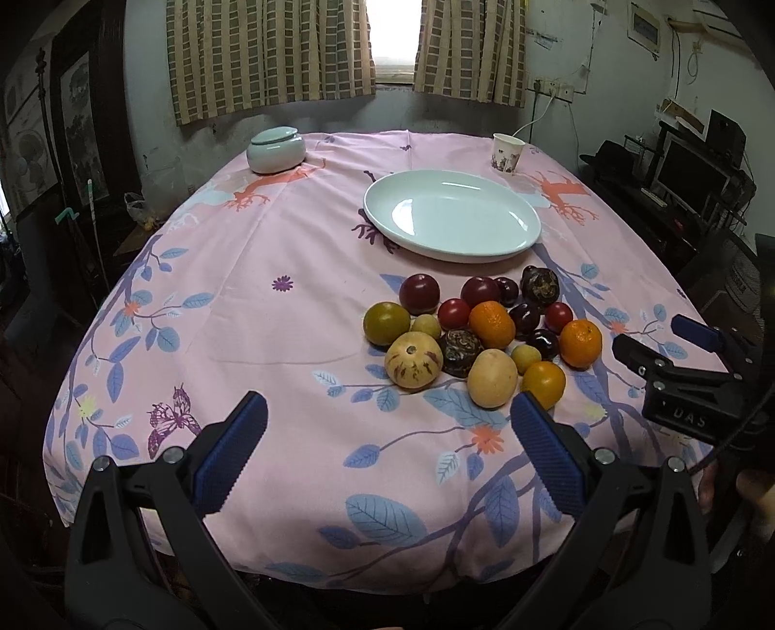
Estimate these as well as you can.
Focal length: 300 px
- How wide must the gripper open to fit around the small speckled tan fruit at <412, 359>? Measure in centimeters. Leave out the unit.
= 4.3
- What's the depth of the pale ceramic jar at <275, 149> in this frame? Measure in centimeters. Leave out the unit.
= 53.4
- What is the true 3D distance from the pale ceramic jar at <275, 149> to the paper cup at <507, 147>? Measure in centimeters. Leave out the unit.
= 48.4
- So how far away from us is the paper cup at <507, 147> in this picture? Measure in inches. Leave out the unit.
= 20.4
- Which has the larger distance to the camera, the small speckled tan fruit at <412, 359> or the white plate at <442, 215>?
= white plate
